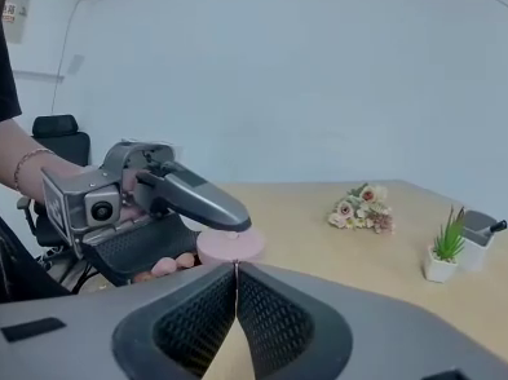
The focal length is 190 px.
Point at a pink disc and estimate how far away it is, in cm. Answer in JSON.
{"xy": [230, 246], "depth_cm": 13.2}
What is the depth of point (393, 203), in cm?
58.4
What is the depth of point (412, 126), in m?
0.854
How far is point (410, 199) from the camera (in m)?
0.609
